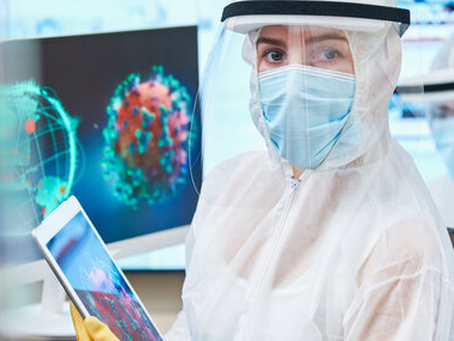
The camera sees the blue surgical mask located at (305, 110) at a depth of 1.21 m.
